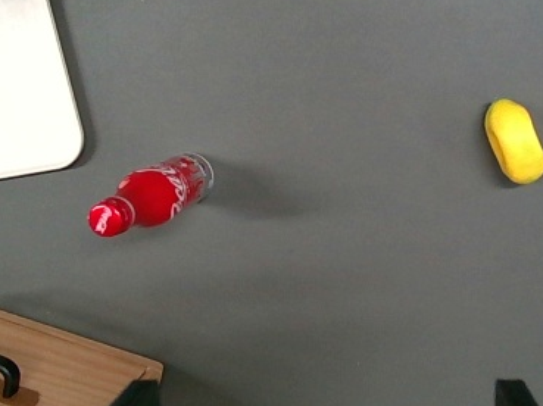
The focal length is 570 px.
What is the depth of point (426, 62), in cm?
57.0
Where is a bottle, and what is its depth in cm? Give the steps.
Location: (152, 194)
Edges: (141, 170), (160, 224)
Size in pixels = sqrt((160 - 141)^2 + (224 - 170)^2) = 57 px
Physical size ≈ 5.0 cm
Distance from the camera = focal length * physical size / size in pixels = 570 * 5.0 / 57 = 50.0 cm
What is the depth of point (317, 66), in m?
0.574
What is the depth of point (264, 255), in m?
0.617
